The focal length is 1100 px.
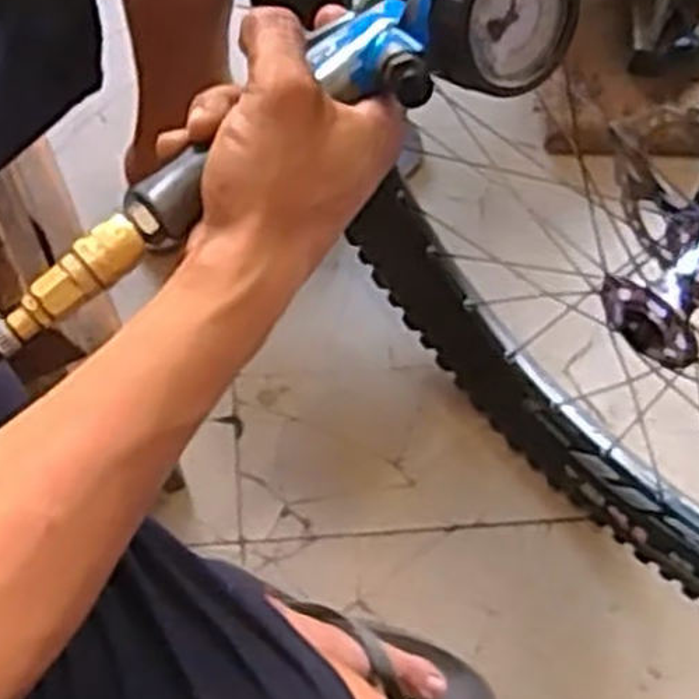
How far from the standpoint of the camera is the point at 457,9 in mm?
422

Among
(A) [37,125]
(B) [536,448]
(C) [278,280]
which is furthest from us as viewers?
(B) [536,448]

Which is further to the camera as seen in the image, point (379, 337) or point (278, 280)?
point (379, 337)

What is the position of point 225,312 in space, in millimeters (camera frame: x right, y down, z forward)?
(-46, -14, 402)

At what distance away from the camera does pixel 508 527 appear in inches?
37.13

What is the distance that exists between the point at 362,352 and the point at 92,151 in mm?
327

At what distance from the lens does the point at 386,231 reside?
0.88 meters

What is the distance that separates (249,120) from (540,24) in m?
0.13

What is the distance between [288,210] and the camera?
41.4 centimetres

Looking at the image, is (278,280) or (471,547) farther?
(471,547)

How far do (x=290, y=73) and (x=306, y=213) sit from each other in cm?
5.3

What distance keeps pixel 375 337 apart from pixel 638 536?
28.0 cm

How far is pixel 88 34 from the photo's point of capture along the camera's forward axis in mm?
596

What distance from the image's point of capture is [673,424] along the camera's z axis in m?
0.96

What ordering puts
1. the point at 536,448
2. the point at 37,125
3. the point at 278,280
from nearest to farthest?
the point at 278,280
the point at 37,125
the point at 536,448

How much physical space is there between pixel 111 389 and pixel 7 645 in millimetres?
94

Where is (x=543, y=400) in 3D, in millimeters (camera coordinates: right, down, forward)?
(157, 41, 894)

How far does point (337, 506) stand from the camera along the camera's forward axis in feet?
3.12

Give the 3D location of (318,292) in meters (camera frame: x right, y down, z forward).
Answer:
(-0.028, -0.051, 0.987)

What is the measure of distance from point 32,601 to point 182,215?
0.536 feet

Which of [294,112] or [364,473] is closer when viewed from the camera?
[294,112]

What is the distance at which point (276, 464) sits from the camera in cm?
96.1

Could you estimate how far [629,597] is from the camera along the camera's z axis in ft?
3.04
